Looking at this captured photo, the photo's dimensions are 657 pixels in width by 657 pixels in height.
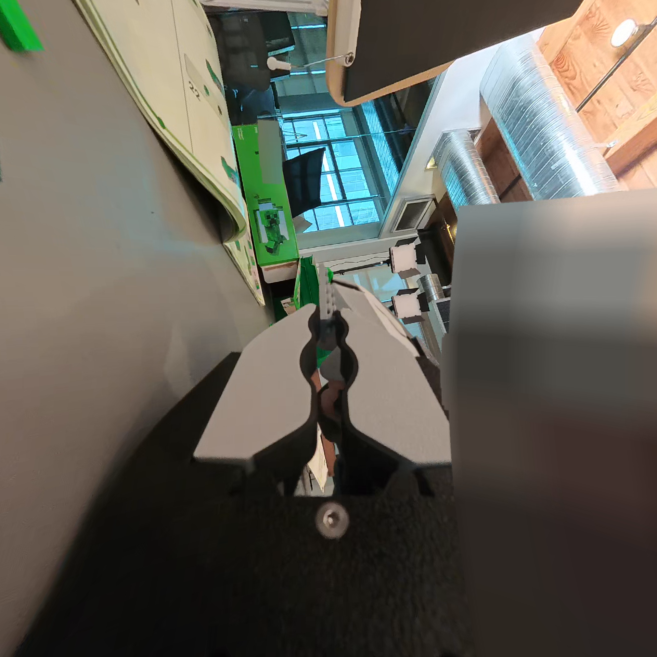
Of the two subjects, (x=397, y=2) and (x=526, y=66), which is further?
(x=526, y=66)

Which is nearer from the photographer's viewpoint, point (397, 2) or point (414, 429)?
point (414, 429)

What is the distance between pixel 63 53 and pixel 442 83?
342.8 centimetres

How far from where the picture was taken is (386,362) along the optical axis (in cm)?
9.2

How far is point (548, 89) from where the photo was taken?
2082mm

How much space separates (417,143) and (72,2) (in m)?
3.73

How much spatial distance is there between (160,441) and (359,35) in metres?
0.44

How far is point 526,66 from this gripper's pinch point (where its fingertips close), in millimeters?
3293

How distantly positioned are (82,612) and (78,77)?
5.04 inches

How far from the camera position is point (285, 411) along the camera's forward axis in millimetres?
75

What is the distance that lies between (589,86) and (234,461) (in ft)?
12.29

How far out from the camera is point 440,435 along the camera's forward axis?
0.226 feet

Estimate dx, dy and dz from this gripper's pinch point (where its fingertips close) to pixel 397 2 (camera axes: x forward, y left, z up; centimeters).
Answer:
(16.1, -7.6, 35.1)

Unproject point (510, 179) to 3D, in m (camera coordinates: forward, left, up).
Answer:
(3.246, -2.138, 1.751)

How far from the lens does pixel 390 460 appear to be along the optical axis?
2.56 inches

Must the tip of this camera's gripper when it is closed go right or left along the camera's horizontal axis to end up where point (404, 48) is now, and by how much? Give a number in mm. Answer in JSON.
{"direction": "right", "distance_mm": 98}

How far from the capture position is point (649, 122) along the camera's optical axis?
5.816 ft

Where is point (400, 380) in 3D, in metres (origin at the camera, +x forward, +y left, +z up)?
(0.085, -0.022, -0.016)

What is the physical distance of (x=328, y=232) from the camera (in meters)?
4.66

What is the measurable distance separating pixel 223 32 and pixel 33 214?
3.94 meters

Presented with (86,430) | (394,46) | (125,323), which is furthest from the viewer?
(394,46)

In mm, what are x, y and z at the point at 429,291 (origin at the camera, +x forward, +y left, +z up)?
(4068, -1497, 543)

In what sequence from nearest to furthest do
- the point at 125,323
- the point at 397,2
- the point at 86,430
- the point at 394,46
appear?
the point at 86,430 < the point at 125,323 < the point at 397,2 < the point at 394,46

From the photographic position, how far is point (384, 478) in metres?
0.07

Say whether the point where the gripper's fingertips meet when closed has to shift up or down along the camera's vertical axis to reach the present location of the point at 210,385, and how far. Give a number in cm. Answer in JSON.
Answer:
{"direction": "down", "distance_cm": 2.6}

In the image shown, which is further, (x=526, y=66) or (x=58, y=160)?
(x=526, y=66)

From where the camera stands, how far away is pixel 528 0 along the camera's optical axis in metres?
0.39
